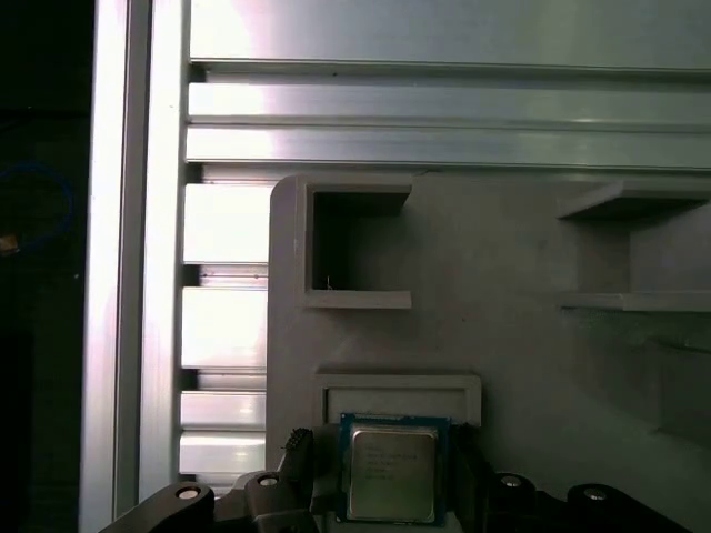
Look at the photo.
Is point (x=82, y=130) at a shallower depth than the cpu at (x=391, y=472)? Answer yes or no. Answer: no
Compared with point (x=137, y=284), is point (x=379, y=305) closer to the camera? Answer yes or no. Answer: yes
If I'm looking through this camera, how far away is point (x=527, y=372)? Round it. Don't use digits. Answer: sixteen centimetres
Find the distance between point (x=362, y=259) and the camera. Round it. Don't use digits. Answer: sixteen centimetres
